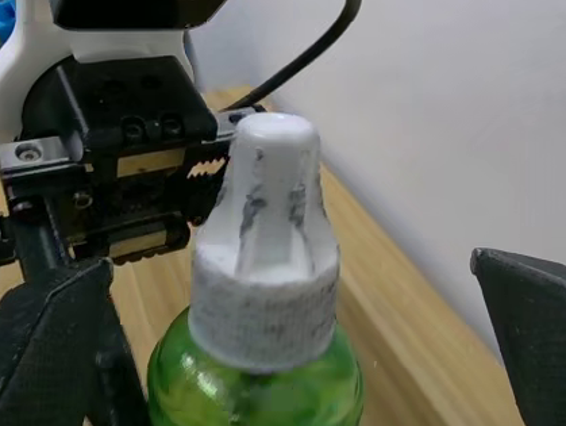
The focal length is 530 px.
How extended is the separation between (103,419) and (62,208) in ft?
0.20

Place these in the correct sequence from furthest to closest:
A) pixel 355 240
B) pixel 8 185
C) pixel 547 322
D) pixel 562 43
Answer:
pixel 355 240 → pixel 562 43 → pixel 8 185 → pixel 547 322

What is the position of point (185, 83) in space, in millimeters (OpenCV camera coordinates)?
(-28, -38, 153)

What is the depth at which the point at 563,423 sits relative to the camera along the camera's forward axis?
76 mm

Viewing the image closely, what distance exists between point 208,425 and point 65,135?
8.4 centimetres

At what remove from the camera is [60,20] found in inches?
4.96

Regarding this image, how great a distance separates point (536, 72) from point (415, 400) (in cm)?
19.3

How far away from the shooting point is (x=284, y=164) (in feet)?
0.30

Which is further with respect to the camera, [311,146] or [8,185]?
[8,185]

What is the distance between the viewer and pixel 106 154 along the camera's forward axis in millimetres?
133

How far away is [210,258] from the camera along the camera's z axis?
0.326 ft

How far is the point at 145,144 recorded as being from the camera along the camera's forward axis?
0.14m

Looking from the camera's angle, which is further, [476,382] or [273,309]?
[476,382]

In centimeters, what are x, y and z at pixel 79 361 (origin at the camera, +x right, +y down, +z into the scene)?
(-3.2, 2.3, 8.0)

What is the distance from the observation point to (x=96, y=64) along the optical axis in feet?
0.47

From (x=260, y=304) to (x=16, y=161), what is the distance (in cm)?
7.7

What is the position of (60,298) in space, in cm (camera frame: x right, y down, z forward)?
(-3.3, 1.3, 7.7)

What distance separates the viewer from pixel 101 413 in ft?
0.36

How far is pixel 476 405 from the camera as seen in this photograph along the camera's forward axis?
30.9 cm

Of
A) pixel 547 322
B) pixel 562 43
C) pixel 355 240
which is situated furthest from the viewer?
pixel 355 240

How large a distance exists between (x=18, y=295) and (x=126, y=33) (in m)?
0.09

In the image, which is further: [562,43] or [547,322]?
[562,43]
